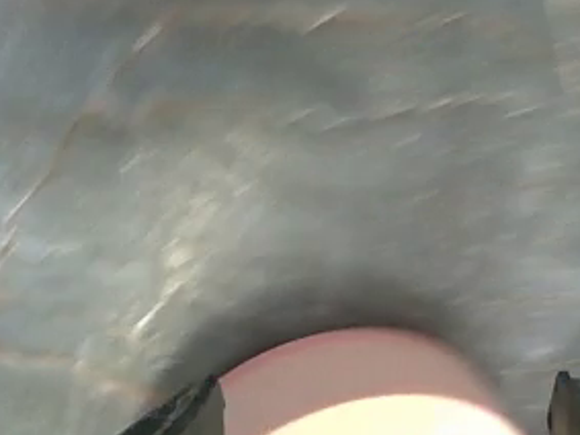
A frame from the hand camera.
At what distance from the camera does the spot at x=287, y=347 appear? Reply in plain English. Answer: Close to 217 millimetres.
At what distance from the camera does the spot at x=351, y=74 appear? Reply in plain English. Answer: Close to 195 millimetres.
At what distance from the camera does the spot at x=224, y=189 appear? Reply in plain English. Answer: Close to 199 millimetres.
At what distance from the camera does the spot at x=290, y=107 appear? Reply in plain English. Answer: Close to 195 millimetres.
At what distance from the camera does the spot at x=550, y=95 appear? Reply in plain English. Answer: Close to 208 millimetres.
At what distance from the camera does the spot at x=187, y=5 appear? Reply in plain English. Answer: Close to 182 millimetres.
depth of the spot at x=406, y=339
Reply in plain English. Answer: 222 millimetres, roughly.
Not the pixel distance, the real one: how far is the spot at x=406, y=339 from the spot at x=550, y=95? Reply in plain English. Answer: They're about 69 millimetres apart.
